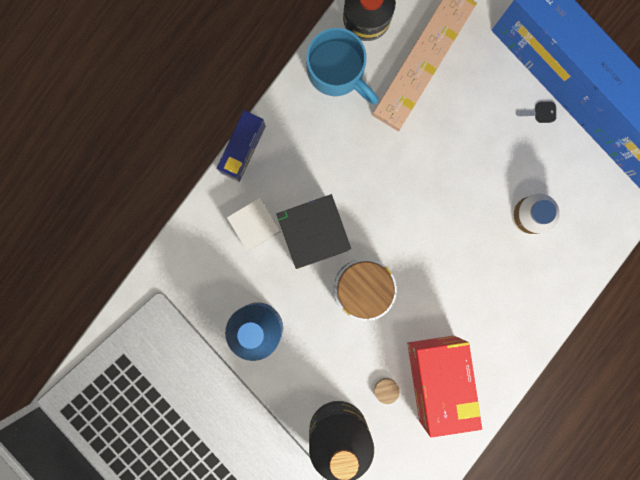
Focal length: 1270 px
For this photo, is the point at (90, 312) or the mug at (338, 64) closer to the camera?
mug at (338, 64)

how far away is the jar at (364, 289) from the camera in this shot
Use m. Roughly is fine. Digits only.
1.5

How much distance separates the camera from the point at (147, 428)? Use m. Roughly is fine. Digits only.
1.6

